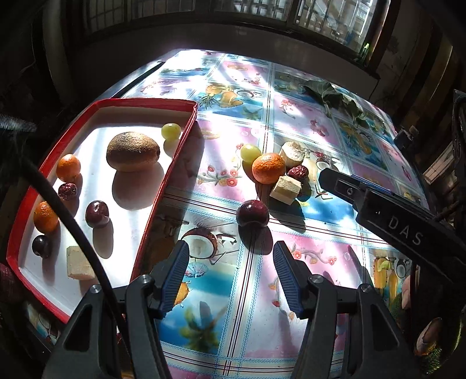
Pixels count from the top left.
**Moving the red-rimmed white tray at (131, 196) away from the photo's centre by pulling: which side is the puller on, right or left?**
left

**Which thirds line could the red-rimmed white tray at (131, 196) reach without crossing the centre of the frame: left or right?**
left

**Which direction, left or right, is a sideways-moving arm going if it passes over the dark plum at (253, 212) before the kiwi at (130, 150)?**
left

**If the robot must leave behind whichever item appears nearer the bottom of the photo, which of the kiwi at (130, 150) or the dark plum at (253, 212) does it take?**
the kiwi

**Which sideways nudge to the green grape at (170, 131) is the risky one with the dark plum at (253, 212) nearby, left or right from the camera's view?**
right

